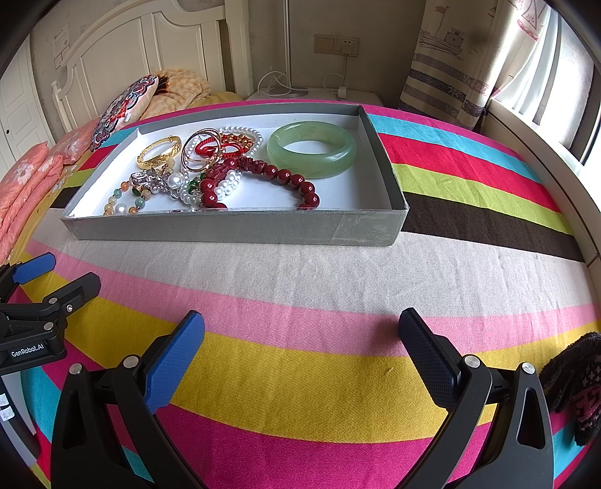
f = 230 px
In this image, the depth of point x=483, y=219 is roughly 6.1 in.
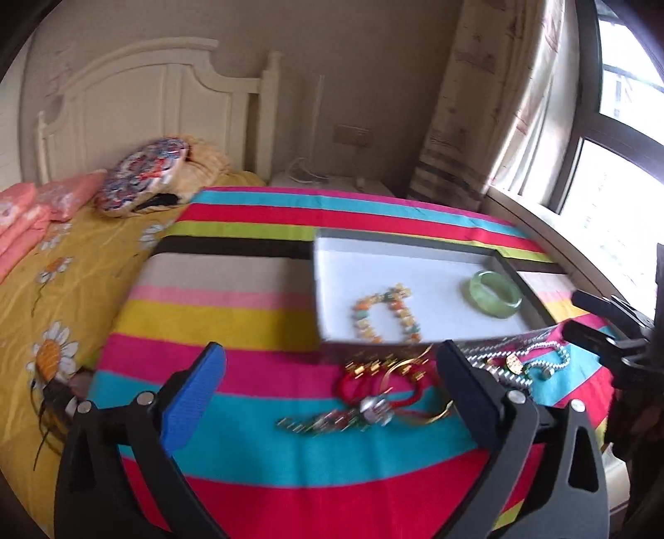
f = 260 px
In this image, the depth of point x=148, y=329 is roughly 7.5 in.
